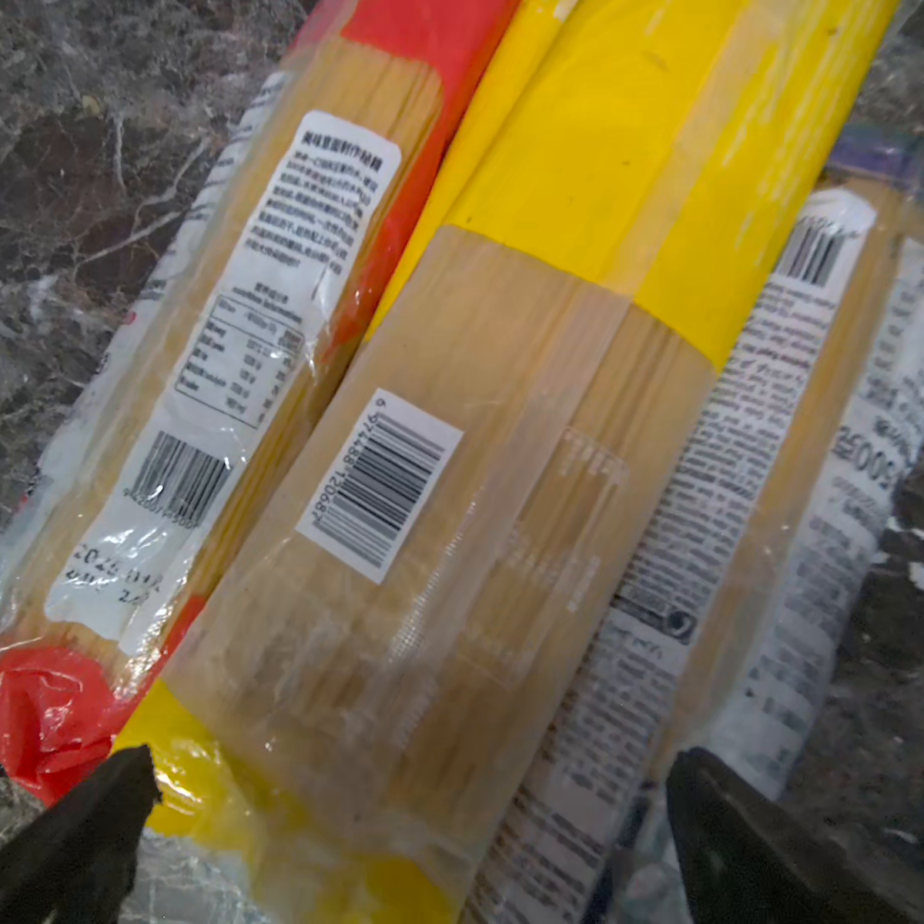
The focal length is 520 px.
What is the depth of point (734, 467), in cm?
13.1
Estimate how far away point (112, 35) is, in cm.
23.7
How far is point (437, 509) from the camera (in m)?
0.117
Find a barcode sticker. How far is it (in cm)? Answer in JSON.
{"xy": [376, 489], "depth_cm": 12.1}
